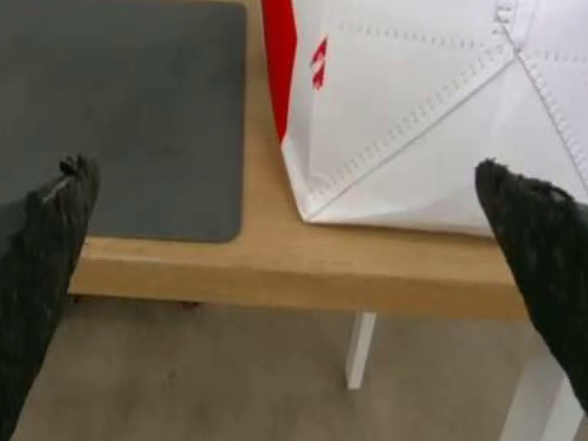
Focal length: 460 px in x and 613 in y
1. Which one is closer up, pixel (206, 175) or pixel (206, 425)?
pixel (206, 175)
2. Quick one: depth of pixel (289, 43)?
0.275 meters
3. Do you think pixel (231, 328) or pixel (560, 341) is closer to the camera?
pixel (560, 341)
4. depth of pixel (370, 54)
0.260 meters
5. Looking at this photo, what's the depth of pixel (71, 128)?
0.365 meters
